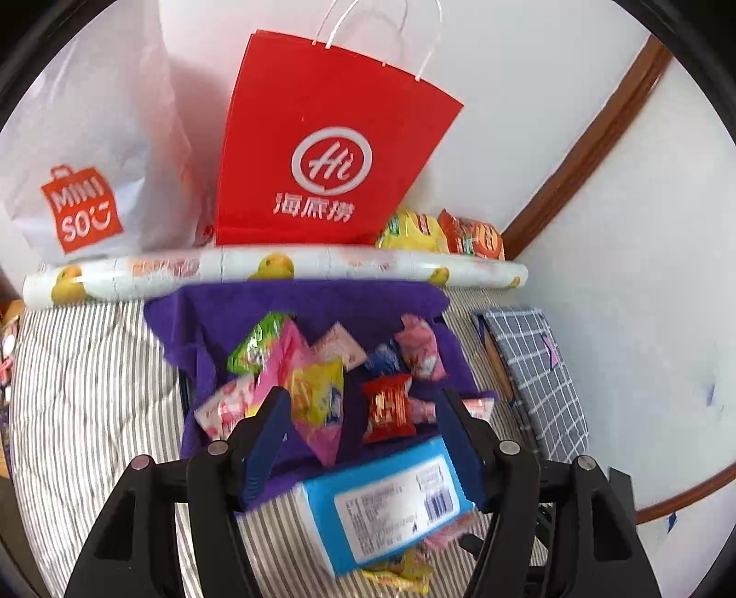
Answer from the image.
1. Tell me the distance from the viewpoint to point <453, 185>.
50.3 centimeters
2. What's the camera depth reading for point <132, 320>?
23.7 centimeters
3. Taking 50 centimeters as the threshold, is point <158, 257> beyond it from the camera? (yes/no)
no
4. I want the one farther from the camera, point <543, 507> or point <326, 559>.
point <543, 507>
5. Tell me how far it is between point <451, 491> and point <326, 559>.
13.1 centimeters
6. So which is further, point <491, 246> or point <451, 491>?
point <491, 246>
